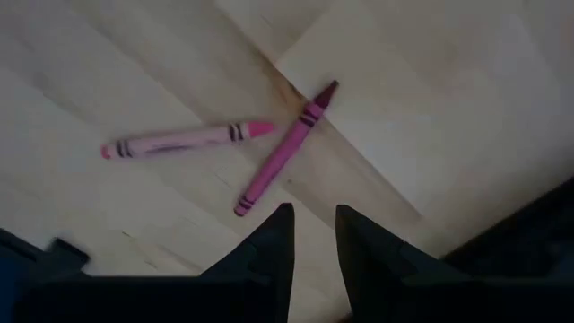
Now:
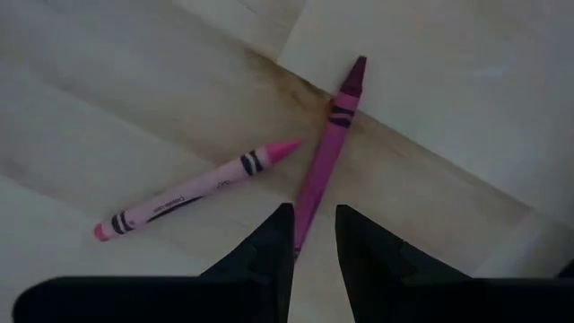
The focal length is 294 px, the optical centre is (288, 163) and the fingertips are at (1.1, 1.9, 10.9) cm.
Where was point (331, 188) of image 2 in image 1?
[288, 165]
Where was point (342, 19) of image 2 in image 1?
[330, 50]
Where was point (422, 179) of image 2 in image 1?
[353, 176]
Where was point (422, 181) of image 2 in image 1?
[352, 177]
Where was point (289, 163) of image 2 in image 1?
[262, 140]
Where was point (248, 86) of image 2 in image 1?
[248, 76]
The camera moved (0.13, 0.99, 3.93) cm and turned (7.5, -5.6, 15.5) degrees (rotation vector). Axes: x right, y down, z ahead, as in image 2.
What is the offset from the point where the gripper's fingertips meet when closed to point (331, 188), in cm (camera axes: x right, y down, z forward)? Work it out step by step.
Same point in image 1: (288, 165)
Lens distortion: small, but the point shifts too little to triangulate reliably
Depth ≈ 12.0 cm
Right of the camera = (x - centre x) × depth / focal length = (331 - 288) × 12.0 / 294 = 1.8 cm
Down from the camera = (y - centre y) × depth / focal length = (188 - 163) × 12.0 / 294 = 1.0 cm
Offset = (right, down, depth) - fingertips = (1.8, 1.0, 12.0) - (1.1, 1.9, 10.9) = (0.7, -0.9, 1.1) cm
Between the fingers? maybe
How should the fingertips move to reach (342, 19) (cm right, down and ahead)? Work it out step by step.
Same point in image 1: (330, 50)
Lens distortion: small
Without the rotation = (330, 50) rotated by (-7.5, 5.6, -15.5) degrees = (331, 80)
Shift in y = 80 - 19 = 61 px
Pixels from centre = 80 - 163 = -83 px
Depth = (focal length × move down - pixels from centre × move ahead) / shift = (294 × 0.99 - (-83) × 3.93) / 61 = (291.06 - (-326.19)) / 61 = 617.25 / 61 = 10.1 cm
Right of the camera = (x - centre x) × depth / focal length = (342 - 288) × 10.1 / 294 = 1.9 cm
Down from the camera = (y - centre y) × depth / focal length = (19 - 163) × 10.1 / 294 = -4.9 cm
Offset = (right, down, depth) - fingertips = (1.9, -4.9, 10.1) - (1.1, 1.9, 10.9) = (0.8, -6.8, -0.8) cm
Between the fingers? no
